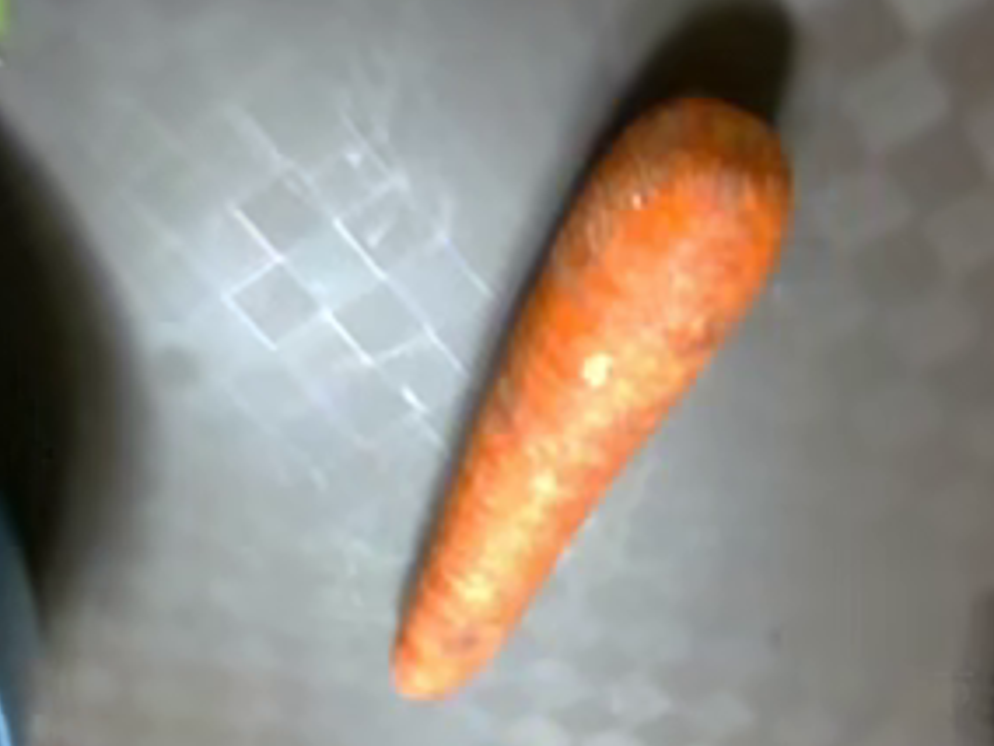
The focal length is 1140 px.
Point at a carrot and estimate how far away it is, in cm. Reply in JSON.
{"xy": [673, 229], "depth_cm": 14.9}
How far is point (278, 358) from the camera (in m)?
0.20
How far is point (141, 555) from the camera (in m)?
0.23
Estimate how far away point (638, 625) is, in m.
0.22
